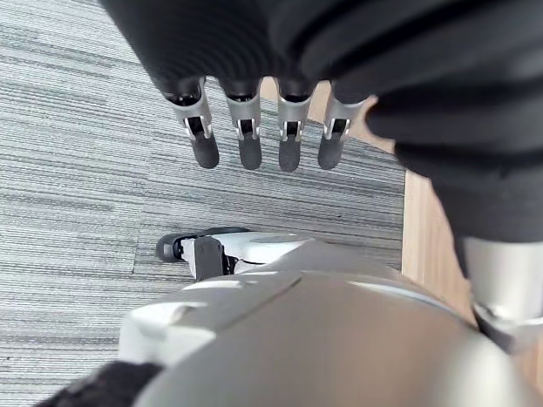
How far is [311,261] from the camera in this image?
0.134 metres

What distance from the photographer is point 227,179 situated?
1.882ft

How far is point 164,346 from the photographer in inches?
2.48

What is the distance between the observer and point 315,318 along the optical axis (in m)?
0.068

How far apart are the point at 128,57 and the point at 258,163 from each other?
0.553 meters

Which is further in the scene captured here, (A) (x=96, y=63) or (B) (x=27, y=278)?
(A) (x=96, y=63)

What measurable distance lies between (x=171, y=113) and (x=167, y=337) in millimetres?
576

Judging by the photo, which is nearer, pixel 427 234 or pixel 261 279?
pixel 261 279

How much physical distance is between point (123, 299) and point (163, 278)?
3.02 inches

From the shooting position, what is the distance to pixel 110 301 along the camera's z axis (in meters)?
0.499

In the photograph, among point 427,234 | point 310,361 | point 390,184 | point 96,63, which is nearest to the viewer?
point 310,361

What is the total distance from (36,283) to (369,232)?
67.7 cm

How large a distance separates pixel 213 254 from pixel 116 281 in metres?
0.294

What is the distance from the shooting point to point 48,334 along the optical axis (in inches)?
18.52

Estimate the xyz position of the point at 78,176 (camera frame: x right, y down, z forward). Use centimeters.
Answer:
(-36.0, -5.0, 51.4)

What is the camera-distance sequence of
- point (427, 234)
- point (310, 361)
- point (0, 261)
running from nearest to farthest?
1. point (310, 361)
2. point (0, 261)
3. point (427, 234)

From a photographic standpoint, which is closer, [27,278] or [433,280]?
[27,278]

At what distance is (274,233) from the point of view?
1.913 feet

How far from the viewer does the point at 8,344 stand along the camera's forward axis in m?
0.455

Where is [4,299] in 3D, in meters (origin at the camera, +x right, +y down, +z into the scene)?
(-0.458, 0.165, 0.463)

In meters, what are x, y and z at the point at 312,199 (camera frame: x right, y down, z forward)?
(0.096, -0.010, 0.611)

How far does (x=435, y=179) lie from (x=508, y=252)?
1.8 centimetres

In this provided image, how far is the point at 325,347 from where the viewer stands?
59 millimetres
